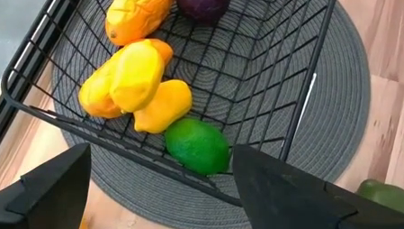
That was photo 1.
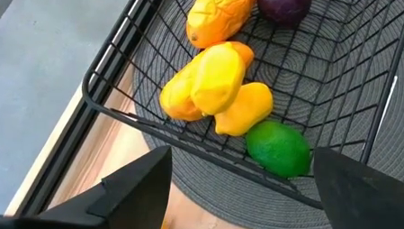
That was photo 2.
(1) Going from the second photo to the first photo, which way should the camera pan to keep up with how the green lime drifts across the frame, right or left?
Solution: left
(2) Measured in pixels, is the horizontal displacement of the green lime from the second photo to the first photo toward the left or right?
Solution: left
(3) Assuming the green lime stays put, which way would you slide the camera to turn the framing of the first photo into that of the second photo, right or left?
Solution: left
